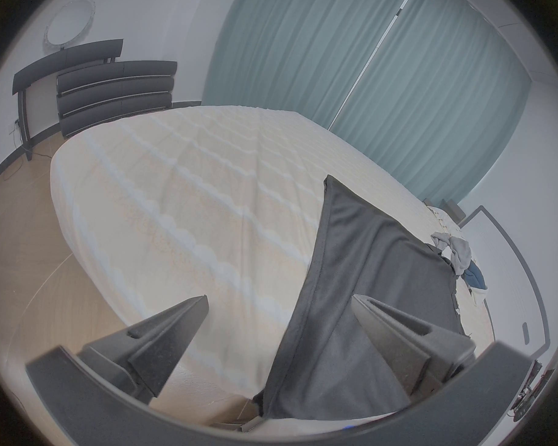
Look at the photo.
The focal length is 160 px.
Question: Looking at this photo, what's the depth of the point at [379, 225]?
Answer: The camera is 13.2 in from the point at [379, 225].

Question: Looking at this photo, what's the depth of the point at [389, 225]?
Answer: The camera is 14.5 in from the point at [389, 225].

Question: Looking at this photo, what's the depth of the point at [186, 115]?
Answer: The camera is 13.0 in from the point at [186, 115].

Question: Looking at this photo, what's the depth of the point at [332, 178]?
Answer: The camera is 15.1 in from the point at [332, 178].

Question: Looking at this photo, what's the depth of the point at [215, 282]?
Answer: The camera is 5.2 in from the point at [215, 282].

